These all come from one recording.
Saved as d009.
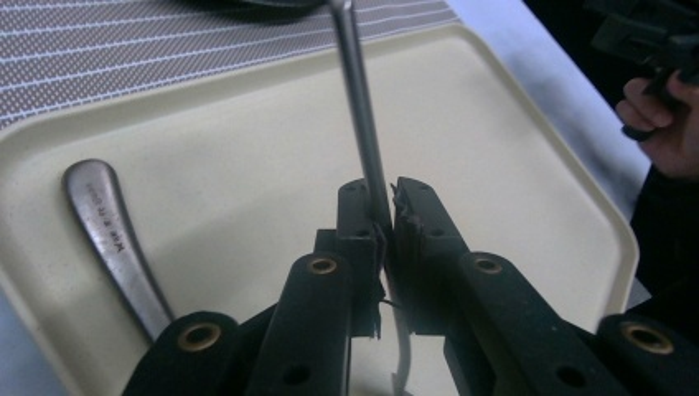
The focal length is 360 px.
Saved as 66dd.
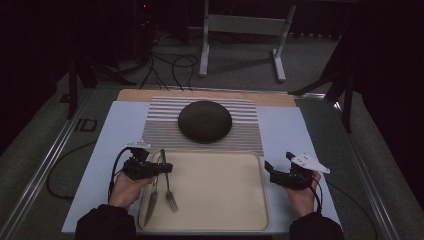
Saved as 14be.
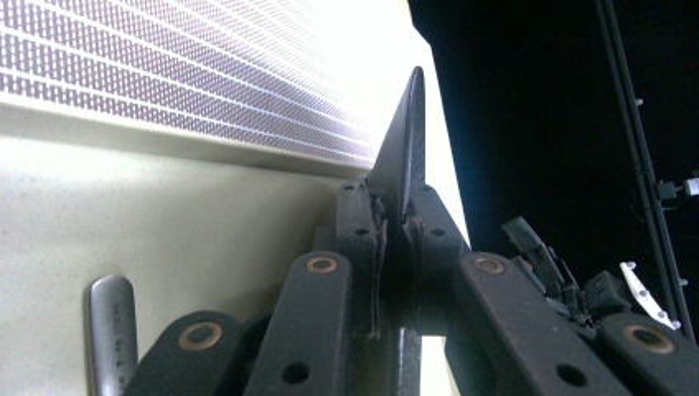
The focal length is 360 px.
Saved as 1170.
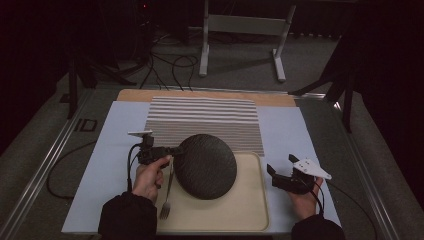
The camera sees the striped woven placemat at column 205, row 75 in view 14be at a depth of 162 mm.
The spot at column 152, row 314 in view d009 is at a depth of 126 mm.
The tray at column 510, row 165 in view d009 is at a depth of 294 mm.
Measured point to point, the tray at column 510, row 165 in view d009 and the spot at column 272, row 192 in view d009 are 210 mm apart.
